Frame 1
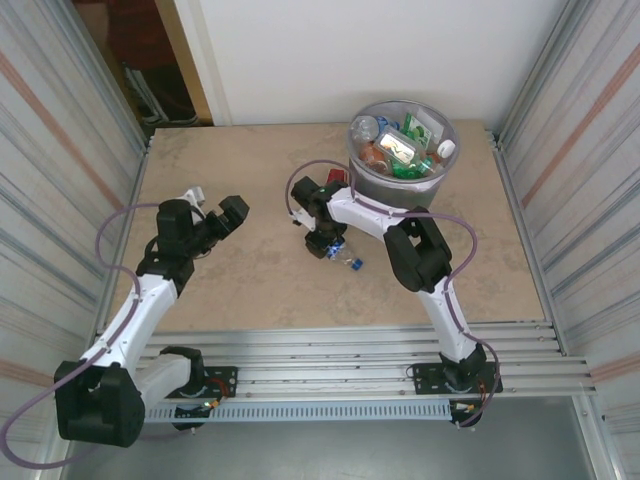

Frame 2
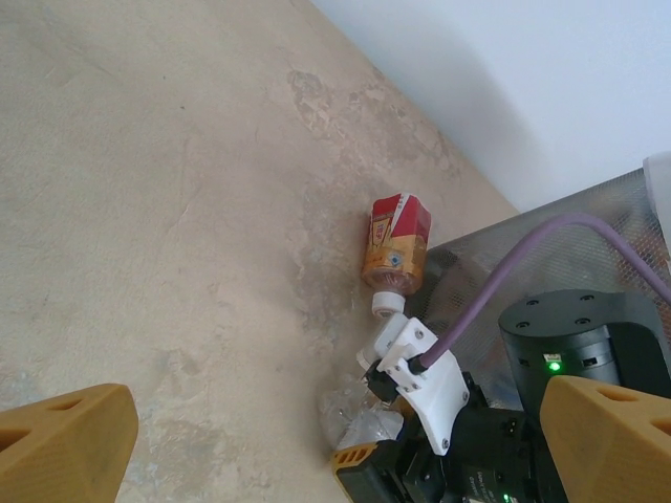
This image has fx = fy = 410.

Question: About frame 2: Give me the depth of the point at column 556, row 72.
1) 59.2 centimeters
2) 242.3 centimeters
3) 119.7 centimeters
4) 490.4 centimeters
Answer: 1)

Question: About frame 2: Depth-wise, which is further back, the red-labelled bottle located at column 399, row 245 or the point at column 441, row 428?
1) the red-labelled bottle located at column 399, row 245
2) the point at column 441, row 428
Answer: 1)

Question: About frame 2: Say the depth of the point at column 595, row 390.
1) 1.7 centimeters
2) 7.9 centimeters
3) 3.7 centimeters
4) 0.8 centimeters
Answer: 2)

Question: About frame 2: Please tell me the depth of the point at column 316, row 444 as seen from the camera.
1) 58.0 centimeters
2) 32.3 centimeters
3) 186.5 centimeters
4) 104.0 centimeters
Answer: 2)

